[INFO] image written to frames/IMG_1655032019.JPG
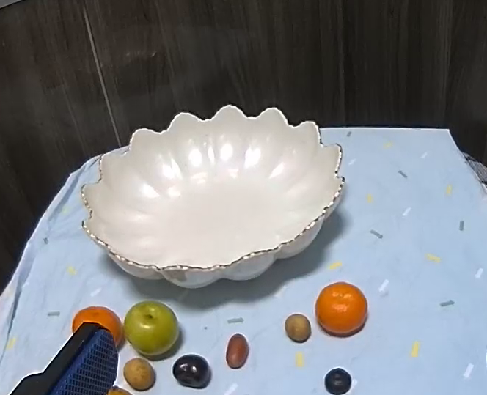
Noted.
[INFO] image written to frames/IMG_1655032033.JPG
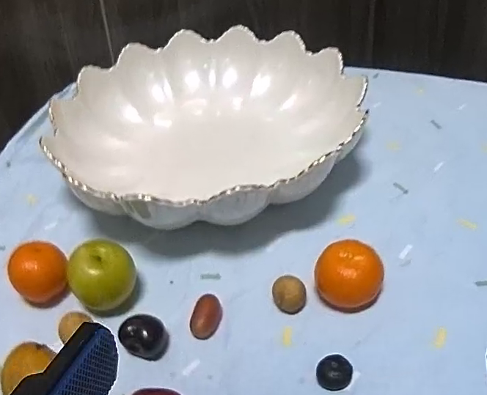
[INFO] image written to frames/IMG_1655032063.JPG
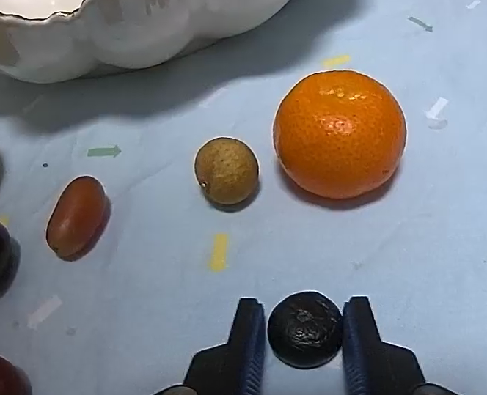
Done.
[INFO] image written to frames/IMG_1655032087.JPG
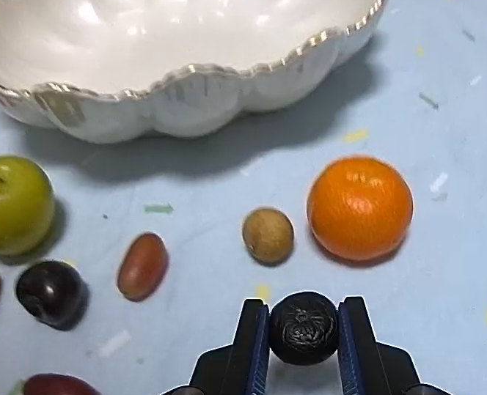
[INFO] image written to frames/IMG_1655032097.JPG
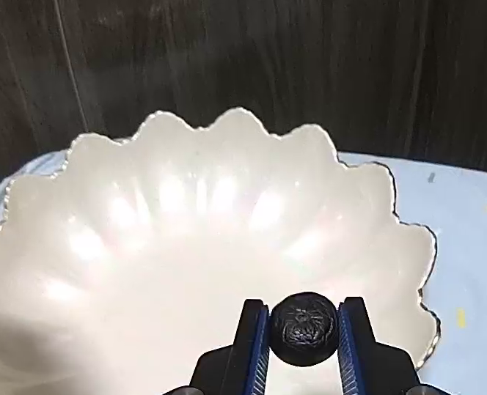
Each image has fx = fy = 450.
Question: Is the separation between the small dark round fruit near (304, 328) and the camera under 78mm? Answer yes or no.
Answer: no

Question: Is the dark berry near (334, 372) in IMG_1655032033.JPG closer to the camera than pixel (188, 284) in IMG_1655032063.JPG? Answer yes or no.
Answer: no

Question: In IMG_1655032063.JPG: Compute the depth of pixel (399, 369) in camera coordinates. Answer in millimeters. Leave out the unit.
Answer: 88

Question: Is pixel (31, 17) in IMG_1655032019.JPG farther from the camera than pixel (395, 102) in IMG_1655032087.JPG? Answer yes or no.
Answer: yes

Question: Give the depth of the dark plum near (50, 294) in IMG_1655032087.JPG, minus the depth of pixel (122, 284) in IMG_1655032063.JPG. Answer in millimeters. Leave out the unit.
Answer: 26

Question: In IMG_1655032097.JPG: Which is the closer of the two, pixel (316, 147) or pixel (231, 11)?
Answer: pixel (316, 147)

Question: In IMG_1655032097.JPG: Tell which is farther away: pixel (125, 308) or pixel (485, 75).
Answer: pixel (485, 75)

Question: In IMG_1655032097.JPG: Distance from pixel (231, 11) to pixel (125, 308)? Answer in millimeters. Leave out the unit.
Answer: 325

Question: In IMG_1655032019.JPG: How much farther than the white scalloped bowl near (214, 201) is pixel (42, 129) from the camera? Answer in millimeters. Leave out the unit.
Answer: 117

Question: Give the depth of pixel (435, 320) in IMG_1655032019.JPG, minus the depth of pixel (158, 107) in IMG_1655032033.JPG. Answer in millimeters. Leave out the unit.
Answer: -111

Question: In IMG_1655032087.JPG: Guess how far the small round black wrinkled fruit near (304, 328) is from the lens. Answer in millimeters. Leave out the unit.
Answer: 113

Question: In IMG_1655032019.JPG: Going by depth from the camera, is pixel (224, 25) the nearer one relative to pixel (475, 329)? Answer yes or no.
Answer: no

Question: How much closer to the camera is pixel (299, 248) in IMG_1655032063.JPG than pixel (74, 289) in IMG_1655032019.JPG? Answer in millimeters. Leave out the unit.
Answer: 309

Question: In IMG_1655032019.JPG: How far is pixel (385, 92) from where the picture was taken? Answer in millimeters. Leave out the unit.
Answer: 738

